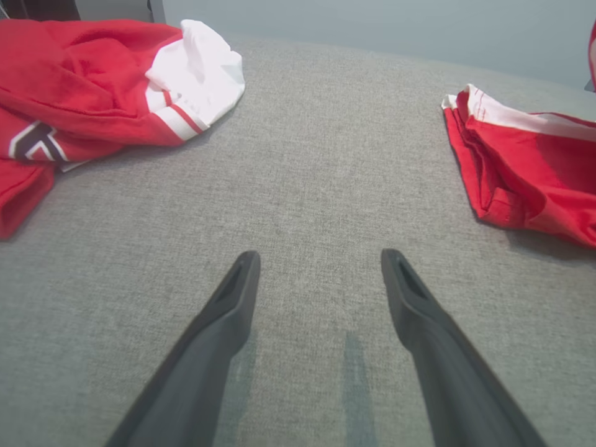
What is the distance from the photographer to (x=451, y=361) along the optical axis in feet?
0.199

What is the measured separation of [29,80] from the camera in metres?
0.164

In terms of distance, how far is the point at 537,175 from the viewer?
19.4 cm

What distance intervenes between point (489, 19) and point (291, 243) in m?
0.709

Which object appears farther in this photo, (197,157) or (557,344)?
(197,157)

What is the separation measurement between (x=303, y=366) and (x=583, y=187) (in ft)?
0.713

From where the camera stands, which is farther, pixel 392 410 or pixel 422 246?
pixel 422 246

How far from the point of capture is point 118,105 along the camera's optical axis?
19.6 cm

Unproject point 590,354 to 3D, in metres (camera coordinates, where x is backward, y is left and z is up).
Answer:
(-0.130, -0.145, -0.065)

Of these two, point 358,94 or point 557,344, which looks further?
point 358,94

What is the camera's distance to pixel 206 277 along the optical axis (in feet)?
0.498

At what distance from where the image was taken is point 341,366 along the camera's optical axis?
0.426 ft

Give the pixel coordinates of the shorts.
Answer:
(549, 180)

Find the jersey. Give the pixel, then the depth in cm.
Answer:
[53, 81], 16.6 cm

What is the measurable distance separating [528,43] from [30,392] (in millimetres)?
882

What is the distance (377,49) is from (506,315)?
2.167 ft

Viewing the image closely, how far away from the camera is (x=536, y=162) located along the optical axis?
0.201 m

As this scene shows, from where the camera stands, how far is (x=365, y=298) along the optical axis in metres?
0.146

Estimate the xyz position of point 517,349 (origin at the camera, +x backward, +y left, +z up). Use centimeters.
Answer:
(-13.2, -10.5, -6.1)
